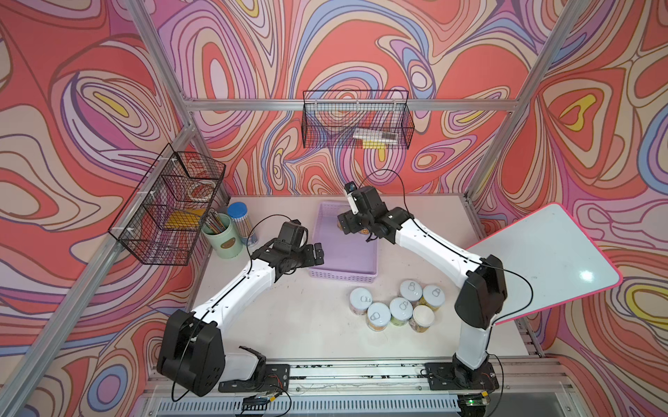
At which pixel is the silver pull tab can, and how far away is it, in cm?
(411, 290), 87.2 cm
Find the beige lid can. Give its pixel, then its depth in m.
(423, 316), 0.798 m
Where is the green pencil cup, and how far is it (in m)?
(217, 229), 0.938 m
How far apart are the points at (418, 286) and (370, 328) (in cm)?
21.6
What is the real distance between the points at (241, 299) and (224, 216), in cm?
55.2
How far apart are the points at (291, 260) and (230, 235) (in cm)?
40.3
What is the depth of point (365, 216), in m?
0.701
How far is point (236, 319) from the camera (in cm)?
48.6
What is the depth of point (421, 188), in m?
1.243
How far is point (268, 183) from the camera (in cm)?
120.5
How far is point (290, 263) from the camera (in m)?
0.637
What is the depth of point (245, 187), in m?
1.224
